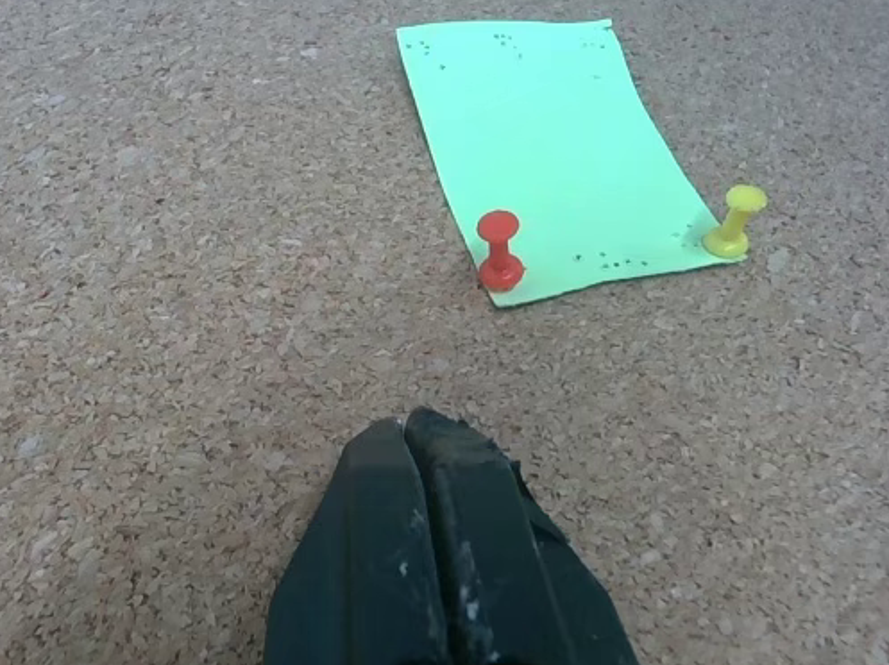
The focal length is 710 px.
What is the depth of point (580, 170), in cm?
14.6
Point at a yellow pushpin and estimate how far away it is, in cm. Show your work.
Pixel: (739, 220)
Edge pixels: (719, 256), (754, 187)
Size in pixels = sqrt((754 - 719)^2 + (256 - 187)^2) = 77 px
Physical size: about 1.3 cm
Distance from the camera = focal length * physical size / size in pixels = 710 * 1.3 / 77 = 12.0 cm
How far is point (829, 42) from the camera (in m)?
0.186
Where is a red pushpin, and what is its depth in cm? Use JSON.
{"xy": [498, 249], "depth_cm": 11.8}
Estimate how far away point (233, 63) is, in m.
0.159
